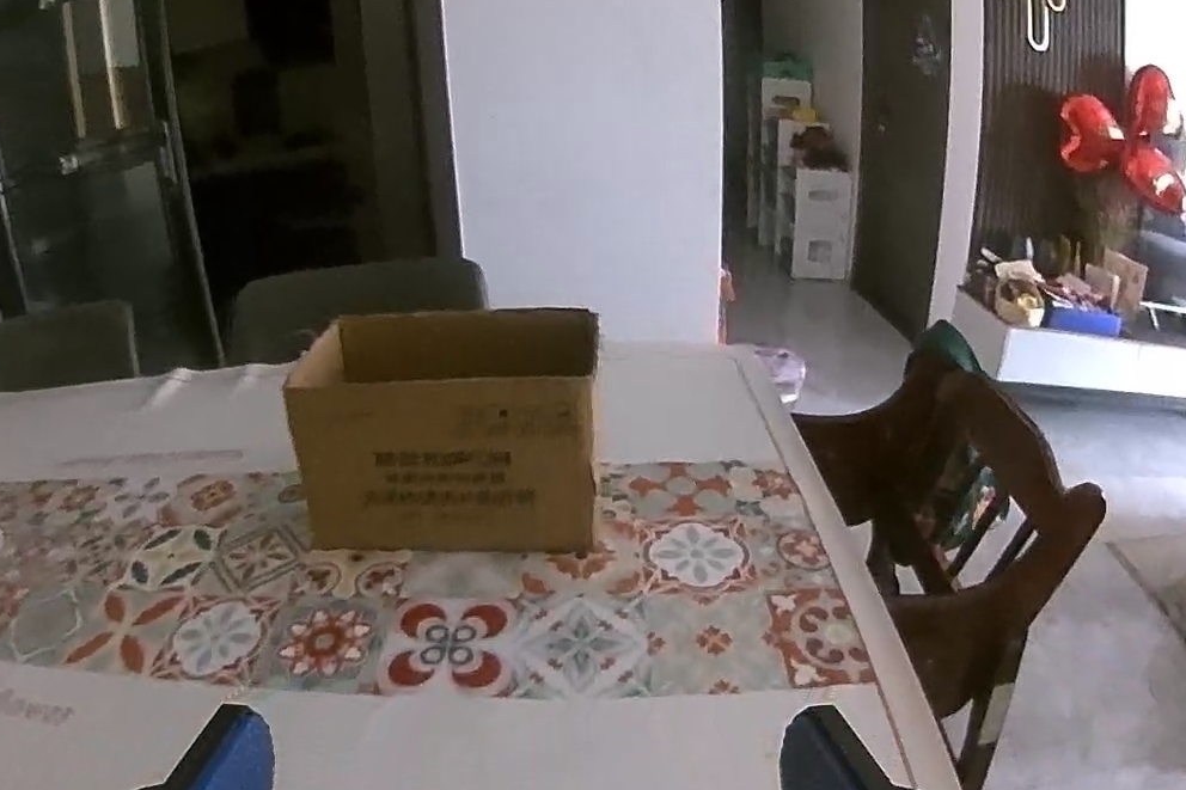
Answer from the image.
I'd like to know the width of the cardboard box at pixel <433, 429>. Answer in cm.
Looks like 22.5 centimeters.
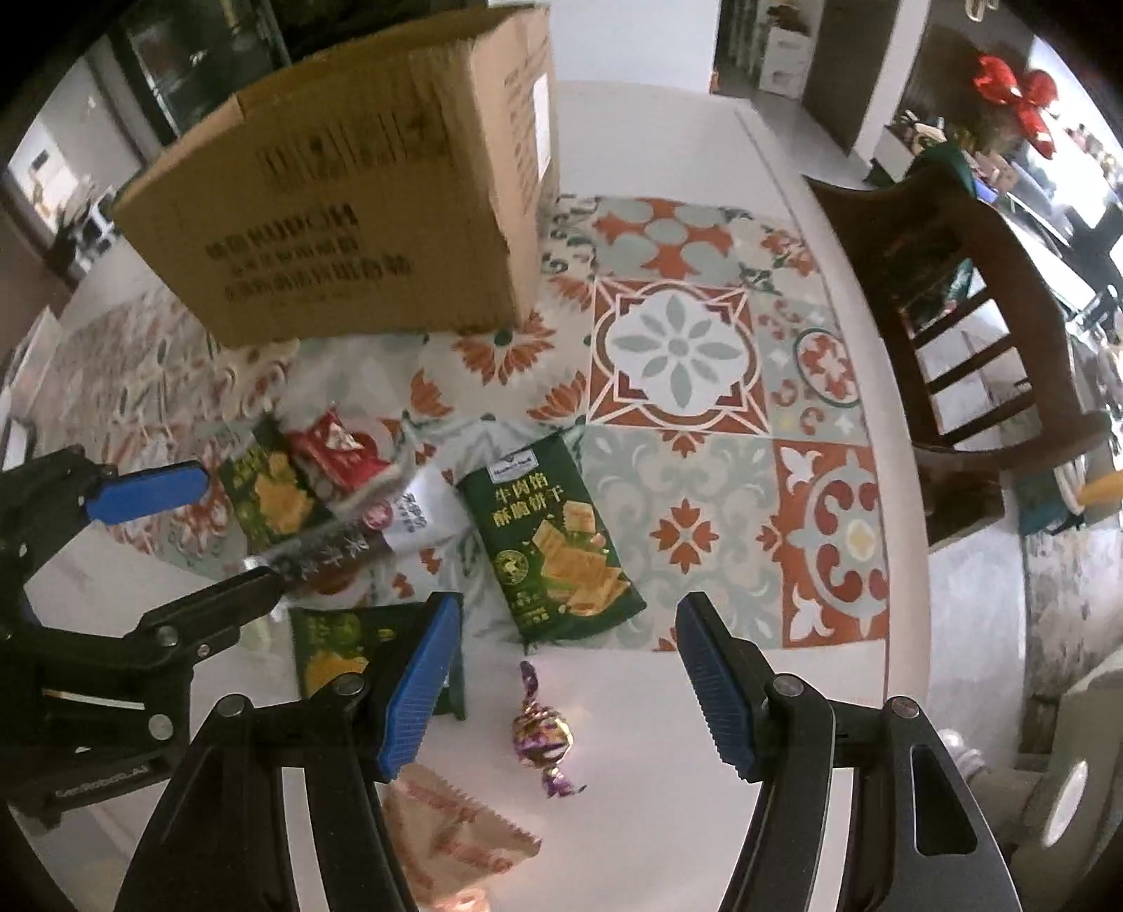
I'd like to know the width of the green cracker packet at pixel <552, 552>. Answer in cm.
Looks like 4.6 centimeters.
